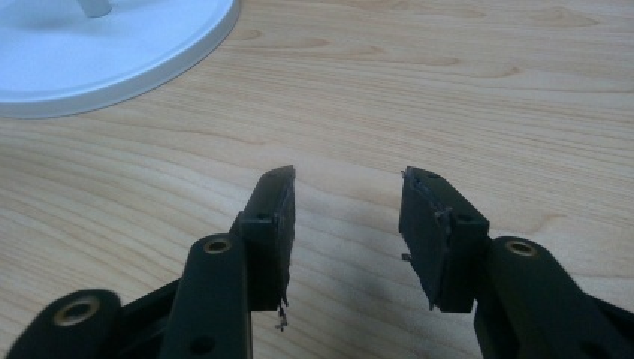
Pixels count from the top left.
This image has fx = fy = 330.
- closer one (the point at (474, 172), the point at (428, 32)): point at (474, 172)
- farther object (the point at (87, 267) | the point at (130, 120)): point at (130, 120)
- spatial distance the point at (373, 159) to the point at (130, 120) (centimetres): 14.1
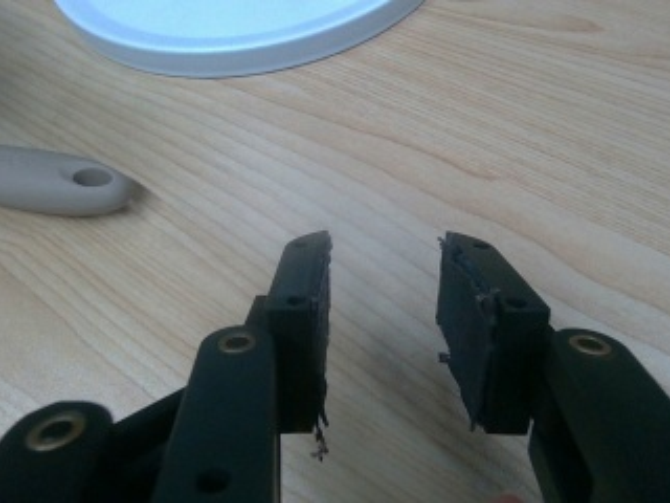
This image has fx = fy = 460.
- closer one (the point at (95, 143), the point at (302, 455)): point at (302, 455)
- spatial distance the point at (398, 116) to the point at (235, 135) (centimetres): 6.4
